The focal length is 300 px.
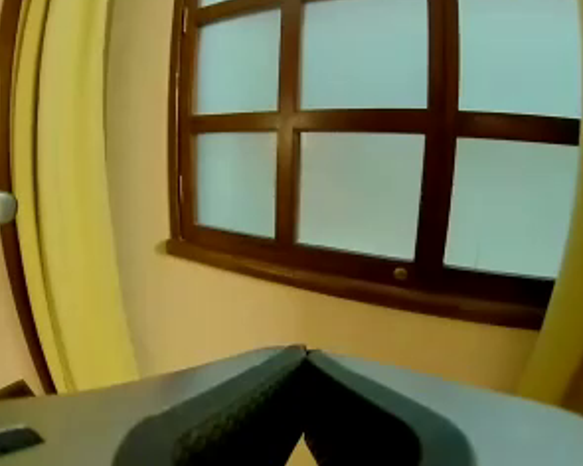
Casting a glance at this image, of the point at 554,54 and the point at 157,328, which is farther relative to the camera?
the point at 157,328

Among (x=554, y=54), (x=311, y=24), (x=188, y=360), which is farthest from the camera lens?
(x=188, y=360)

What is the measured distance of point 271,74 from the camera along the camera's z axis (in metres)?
0.519

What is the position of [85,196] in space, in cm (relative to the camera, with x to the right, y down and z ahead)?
(-44.0, -6.8, 56.4)

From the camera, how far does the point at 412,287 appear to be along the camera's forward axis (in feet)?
1.621

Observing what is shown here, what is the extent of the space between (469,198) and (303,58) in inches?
15.01

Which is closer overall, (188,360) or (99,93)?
(99,93)

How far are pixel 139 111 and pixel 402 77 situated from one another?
2.087ft

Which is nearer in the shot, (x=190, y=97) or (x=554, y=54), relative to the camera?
(x=554, y=54)

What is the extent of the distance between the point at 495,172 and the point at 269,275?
1.464 feet

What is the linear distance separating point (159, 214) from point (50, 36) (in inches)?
18.59

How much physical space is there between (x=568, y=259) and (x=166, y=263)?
0.829 metres

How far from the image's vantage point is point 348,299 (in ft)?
1.761

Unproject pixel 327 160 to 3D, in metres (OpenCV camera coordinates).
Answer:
(0.064, -0.129, 0.520)

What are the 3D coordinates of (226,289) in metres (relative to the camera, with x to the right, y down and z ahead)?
(-0.151, 0.132, 0.685)

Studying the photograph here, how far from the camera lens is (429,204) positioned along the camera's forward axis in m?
0.452

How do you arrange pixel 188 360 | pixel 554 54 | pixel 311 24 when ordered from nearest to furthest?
pixel 554 54 → pixel 311 24 → pixel 188 360

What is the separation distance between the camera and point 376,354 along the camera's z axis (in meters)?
0.557

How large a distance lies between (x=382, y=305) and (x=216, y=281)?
38.2 cm

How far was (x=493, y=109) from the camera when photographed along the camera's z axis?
37.6 cm

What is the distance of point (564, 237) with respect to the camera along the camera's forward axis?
0.373 meters

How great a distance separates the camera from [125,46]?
0.657 m

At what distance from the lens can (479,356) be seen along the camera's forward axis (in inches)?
18.45
